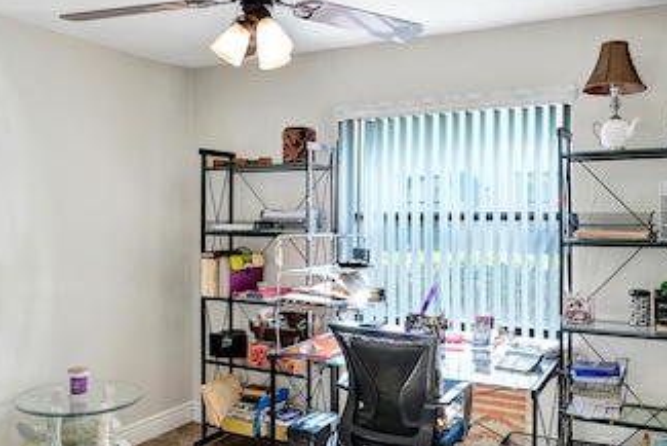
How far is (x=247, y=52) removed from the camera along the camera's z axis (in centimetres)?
235

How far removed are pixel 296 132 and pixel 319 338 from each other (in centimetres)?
122

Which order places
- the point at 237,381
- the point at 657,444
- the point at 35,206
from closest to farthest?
the point at 657,444 → the point at 35,206 → the point at 237,381

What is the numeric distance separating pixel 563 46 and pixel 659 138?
0.68 metres

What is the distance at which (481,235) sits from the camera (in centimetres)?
364

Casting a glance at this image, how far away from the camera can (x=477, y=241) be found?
12.0ft

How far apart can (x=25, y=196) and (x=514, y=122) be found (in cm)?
267

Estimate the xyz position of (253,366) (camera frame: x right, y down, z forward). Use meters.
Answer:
(-0.50, 0.90, 4.02)

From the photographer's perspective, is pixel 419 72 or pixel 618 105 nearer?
pixel 618 105

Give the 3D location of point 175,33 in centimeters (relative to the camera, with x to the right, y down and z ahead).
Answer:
(-89, -106, 359)

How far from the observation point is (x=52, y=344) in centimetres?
357

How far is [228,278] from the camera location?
160 inches

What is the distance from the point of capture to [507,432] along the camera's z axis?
360cm

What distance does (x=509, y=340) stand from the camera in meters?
3.46

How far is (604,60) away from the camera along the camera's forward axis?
2.98m

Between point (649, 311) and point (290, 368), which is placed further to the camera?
point (290, 368)

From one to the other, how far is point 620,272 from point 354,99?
1797 mm

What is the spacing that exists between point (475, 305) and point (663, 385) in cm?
99

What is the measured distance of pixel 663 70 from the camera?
10.5 feet

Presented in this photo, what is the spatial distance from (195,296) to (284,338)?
0.93 meters

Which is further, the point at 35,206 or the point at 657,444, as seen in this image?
the point at 35,206

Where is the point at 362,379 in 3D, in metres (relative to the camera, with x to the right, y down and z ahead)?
(0.13, 0.70, 2.91)

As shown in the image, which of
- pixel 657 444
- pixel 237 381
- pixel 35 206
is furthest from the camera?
pixel 237 381
